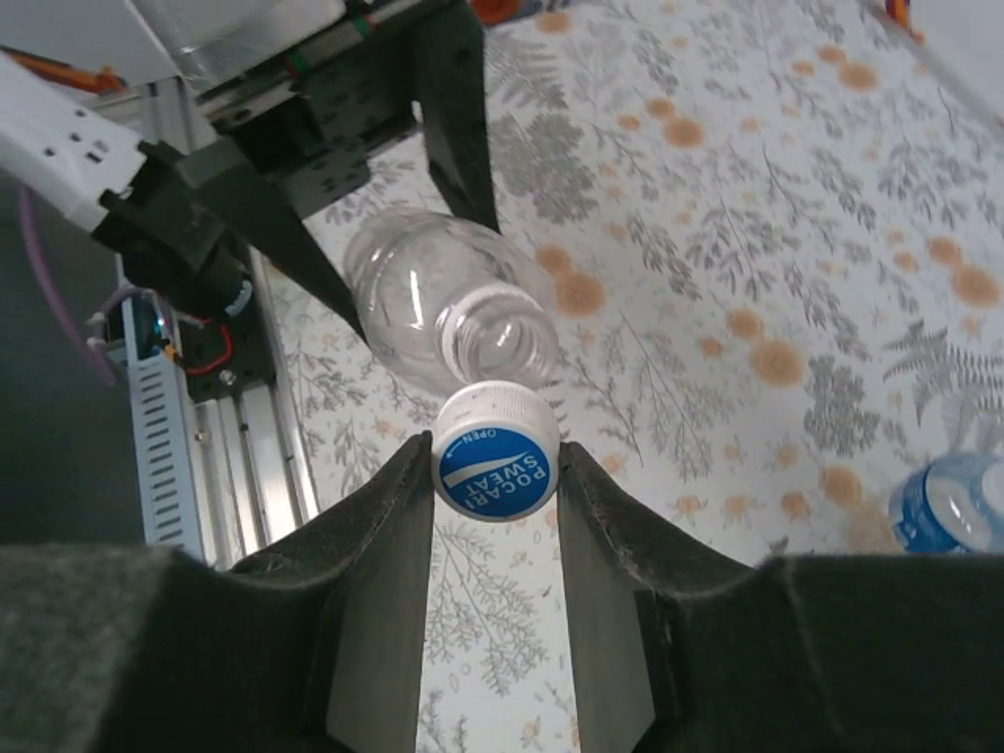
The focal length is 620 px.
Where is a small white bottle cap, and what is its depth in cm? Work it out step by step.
Pixel: (496, 435)
Opposite edges: (496, 381), (496, 521)
Size in the image = 521 − 381 = 140 px
Real size ≈ 3.2 cm
Distance = focal length × real size / size in the image = 620 × 3.2 / 140 = 14.2 cm
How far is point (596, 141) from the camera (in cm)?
61.5
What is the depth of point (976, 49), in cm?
62.6
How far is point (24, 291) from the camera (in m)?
0.566
